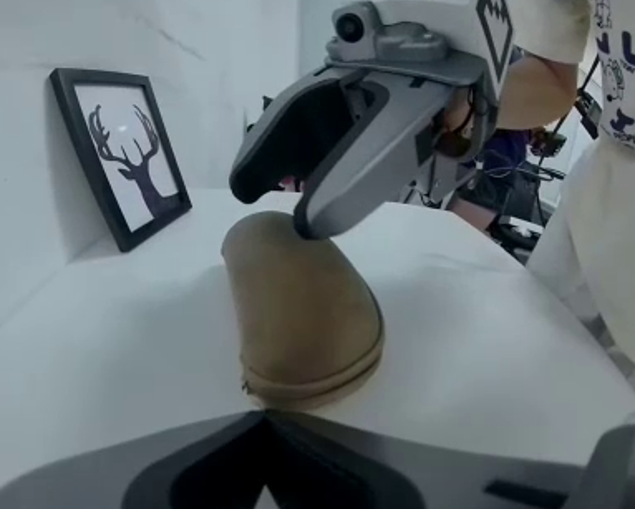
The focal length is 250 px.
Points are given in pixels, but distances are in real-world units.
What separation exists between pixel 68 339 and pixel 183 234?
18.1 cm

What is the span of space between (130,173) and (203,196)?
175 millimetres

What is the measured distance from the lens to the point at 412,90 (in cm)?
10.9

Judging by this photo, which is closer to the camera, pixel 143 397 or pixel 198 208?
pixel 143 397

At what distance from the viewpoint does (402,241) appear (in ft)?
1.130

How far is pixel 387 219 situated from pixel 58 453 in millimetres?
450

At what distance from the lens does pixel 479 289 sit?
10.61 inches

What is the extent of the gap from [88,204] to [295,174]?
242 millimetres

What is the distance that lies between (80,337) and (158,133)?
11.36 inches

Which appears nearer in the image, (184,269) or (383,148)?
(383,148)

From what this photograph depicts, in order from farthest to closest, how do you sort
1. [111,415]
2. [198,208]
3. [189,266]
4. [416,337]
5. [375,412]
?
1. [198,208]
2. [189,266]
3. [416,337]
4. [375,412]
5. [111,415]

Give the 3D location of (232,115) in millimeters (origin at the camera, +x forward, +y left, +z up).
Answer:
(999, 341, 620)

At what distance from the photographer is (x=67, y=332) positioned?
4.51 inches

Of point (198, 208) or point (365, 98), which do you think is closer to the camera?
point (365, 98)

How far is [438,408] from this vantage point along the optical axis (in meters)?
0.129

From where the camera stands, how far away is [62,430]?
0.207 feet

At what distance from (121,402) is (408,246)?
340 mm

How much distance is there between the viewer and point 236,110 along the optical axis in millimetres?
1045

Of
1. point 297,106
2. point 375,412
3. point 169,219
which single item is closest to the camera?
point 375,412

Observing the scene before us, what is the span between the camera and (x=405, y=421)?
11.9 cm

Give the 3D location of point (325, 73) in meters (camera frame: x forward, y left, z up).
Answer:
(0.152, -0.010, 0.118)

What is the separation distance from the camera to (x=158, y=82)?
0.343 meters

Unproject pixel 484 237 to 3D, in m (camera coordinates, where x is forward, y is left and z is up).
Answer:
(0.444, -0.310, 0.037)
